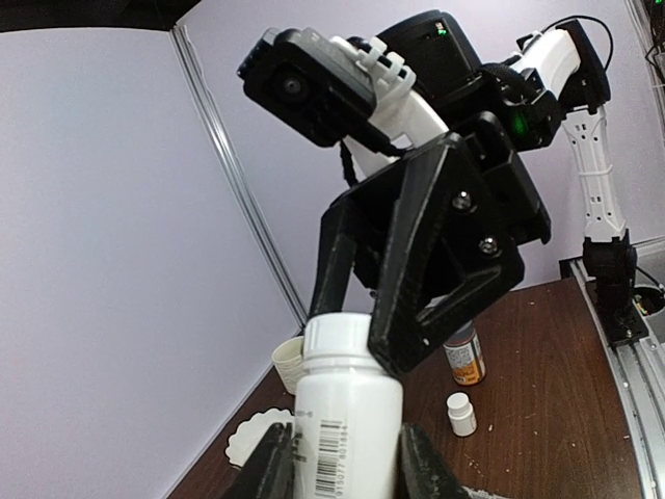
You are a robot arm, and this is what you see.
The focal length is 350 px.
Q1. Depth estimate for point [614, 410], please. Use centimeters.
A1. That's 32.4 cm.

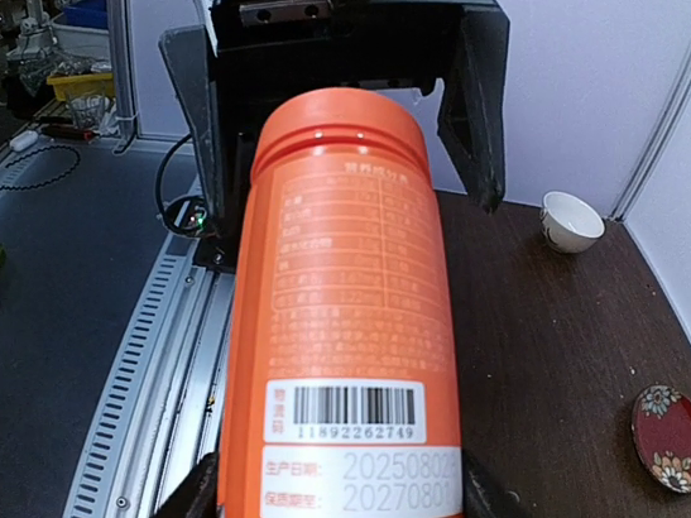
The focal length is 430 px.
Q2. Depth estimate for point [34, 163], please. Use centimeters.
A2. That's 61.8 cm.

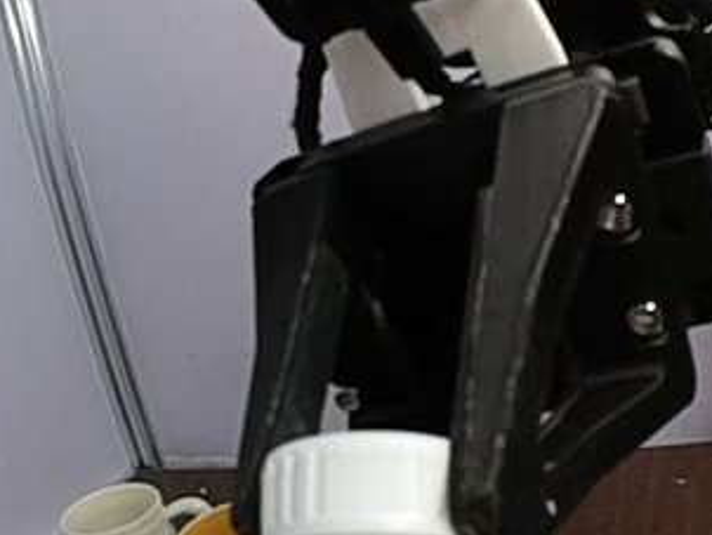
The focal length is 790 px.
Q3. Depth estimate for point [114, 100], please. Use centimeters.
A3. That's 85.2 cm.

